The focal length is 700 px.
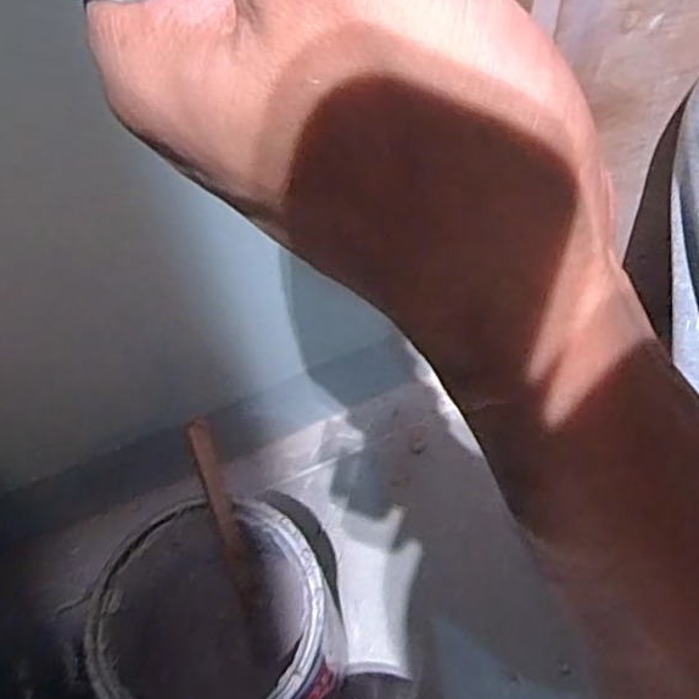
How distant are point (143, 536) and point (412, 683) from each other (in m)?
0.28

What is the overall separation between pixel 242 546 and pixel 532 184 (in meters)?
0.48

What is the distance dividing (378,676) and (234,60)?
24.27 inches

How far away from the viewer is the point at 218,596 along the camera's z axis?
596 mm

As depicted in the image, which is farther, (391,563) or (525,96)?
(391,563)

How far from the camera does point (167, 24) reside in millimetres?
124

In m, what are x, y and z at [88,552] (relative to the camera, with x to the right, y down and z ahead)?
(-0.254, 0.199, 0.722)

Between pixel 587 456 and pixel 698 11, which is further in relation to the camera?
pixel 698 11

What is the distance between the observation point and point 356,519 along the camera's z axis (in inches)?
28.12

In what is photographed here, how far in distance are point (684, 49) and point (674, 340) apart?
0.729 feet

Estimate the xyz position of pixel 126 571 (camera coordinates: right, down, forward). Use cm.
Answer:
(-15.3, 15.4, 50.7)

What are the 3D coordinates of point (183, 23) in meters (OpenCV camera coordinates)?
(-0.028, -0.056, 0.123)

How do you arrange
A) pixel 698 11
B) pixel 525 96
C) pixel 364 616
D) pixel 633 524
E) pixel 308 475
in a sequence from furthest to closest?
pixel 308 475 > pixel 364 616 > pixel 698 11 > pixel 633 524 > pixel 525 96

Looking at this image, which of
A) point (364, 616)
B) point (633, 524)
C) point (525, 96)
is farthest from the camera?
point (364, 616)

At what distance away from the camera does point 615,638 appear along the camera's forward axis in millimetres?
152

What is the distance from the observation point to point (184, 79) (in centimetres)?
12.1

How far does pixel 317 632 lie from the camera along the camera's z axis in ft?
1.57

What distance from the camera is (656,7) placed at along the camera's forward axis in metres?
0.43

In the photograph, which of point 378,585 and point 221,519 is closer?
point 221,519

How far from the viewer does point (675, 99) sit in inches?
20.08

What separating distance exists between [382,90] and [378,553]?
0.64 m

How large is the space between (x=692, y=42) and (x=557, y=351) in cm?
46.1

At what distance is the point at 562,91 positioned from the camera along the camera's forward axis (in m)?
0.11
